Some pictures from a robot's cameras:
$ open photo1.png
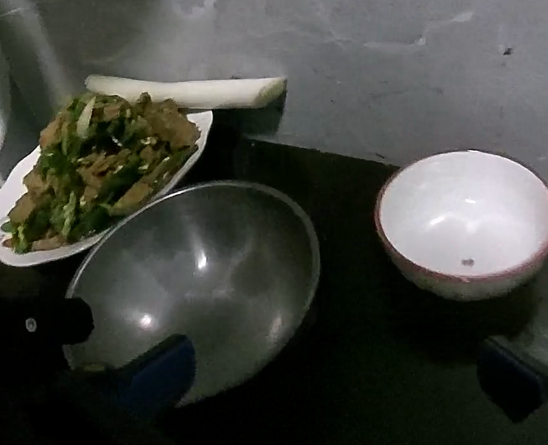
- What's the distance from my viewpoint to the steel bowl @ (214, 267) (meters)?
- 0.246 m
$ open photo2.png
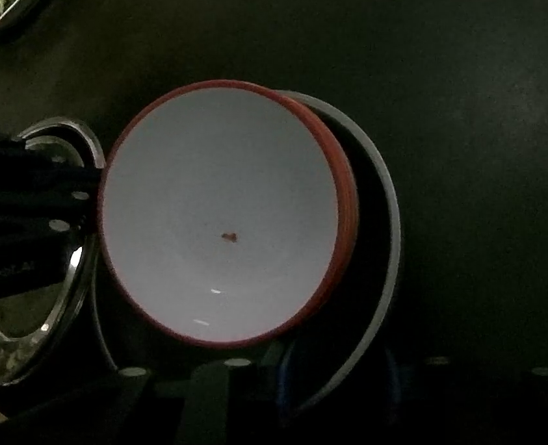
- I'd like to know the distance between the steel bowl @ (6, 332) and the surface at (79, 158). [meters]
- 0.112 m
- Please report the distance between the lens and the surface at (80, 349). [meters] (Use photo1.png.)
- 0.198 m
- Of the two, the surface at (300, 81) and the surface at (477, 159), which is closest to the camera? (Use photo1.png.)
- the surface at (477, 159)
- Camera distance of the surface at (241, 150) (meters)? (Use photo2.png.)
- 0.153 m
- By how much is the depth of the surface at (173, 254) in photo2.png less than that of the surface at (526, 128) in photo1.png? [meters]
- 0.056 m
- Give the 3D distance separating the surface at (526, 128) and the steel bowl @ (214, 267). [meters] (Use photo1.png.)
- 0.178 m
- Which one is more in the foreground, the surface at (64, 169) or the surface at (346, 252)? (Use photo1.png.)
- the surface at (346, 252)
